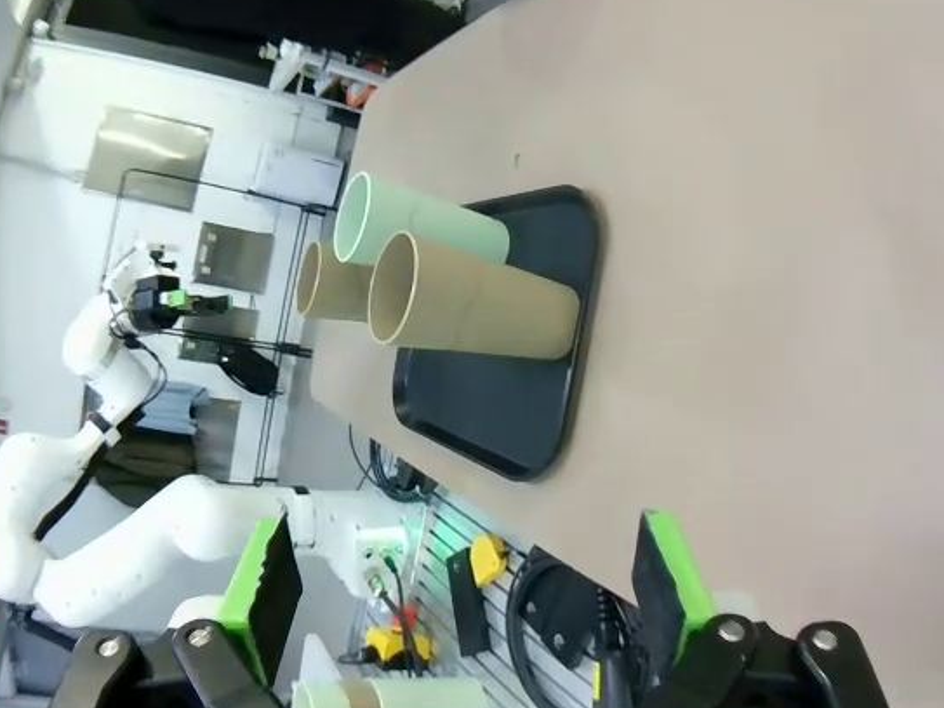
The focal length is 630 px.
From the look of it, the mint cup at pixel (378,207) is 0.54 meters from the camera.
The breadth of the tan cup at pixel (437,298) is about 0.07 meters.
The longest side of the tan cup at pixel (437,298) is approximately 0.17 meters.
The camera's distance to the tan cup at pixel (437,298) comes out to 0.43 meters.
